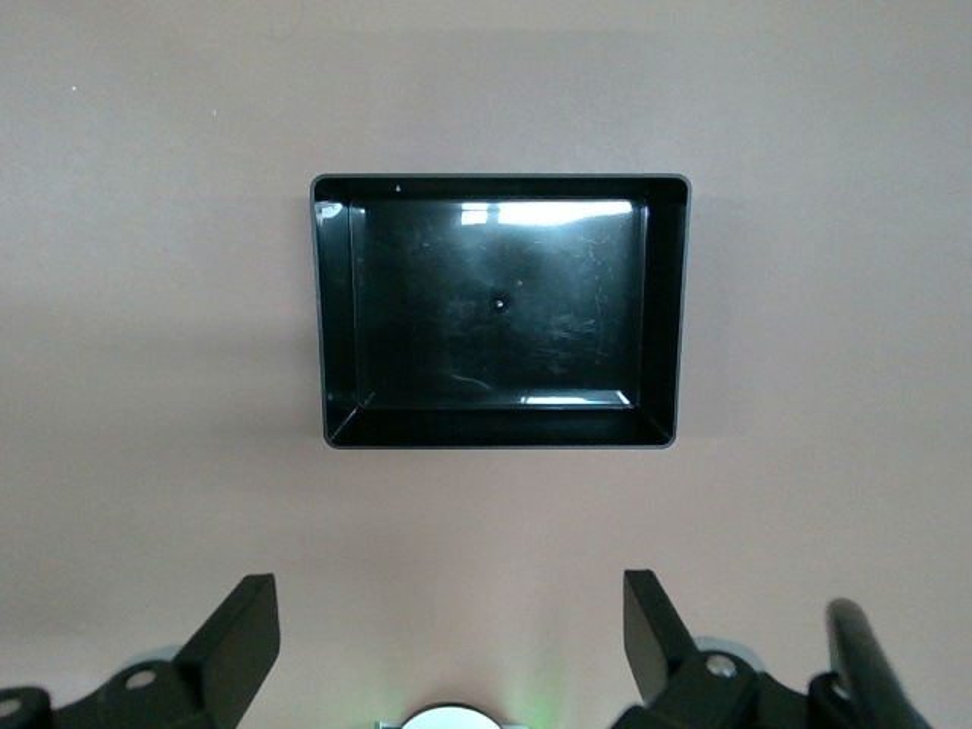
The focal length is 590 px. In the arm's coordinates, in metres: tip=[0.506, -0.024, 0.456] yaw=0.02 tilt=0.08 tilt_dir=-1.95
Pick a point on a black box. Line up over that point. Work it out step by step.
Black box: at (501, 432)
Where the gripper would land: (488, 341)
Error right in the image ≈ 0.014 m
Error up in the image ≈ -0.082 m
Image right, in the arm's axes = (cos(yaw), sin(yaw)) = (cos(0.02), sin(0.02)) = (1.000, 0.020)
Image up, in the arm's axes = (-sin(yaw), cos(yaw)) = (-0.020, 1.000)
Move = error right × image right + error up × image up = 0.014 × (1.000, 0.020) + (-0.082) × (-0.020, 1.000) = (0.016, -0.082) m
New position = tip + move = (0.506, -0.024) + (0.016, -0.082) = (0.522, -0.106) m
Length of the move = √(0.016² + (-0.082)²) = 0.084 m
Lined up already (within 0.02 m)? 0.084 ≥ 0.02, so no
